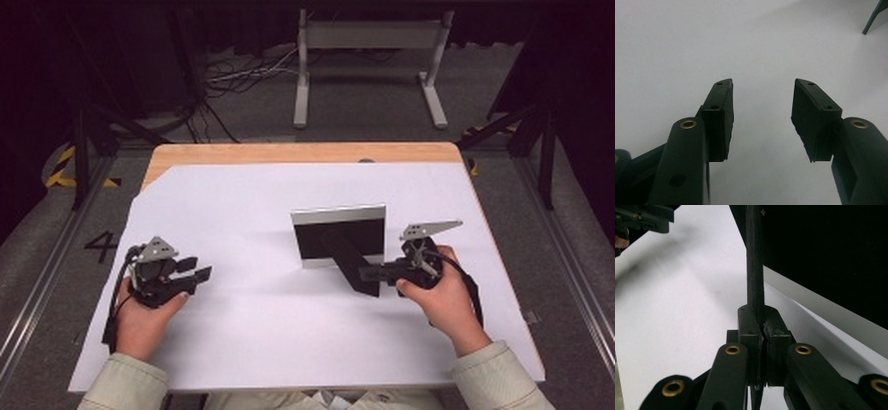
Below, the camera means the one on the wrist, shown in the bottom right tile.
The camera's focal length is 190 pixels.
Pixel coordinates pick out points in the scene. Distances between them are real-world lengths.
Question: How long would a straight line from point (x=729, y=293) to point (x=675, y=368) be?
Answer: 11.1 centimetres

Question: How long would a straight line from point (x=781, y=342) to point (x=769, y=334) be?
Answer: 0.6 centimetres

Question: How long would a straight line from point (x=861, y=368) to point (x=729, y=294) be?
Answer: 15.9 centimetres

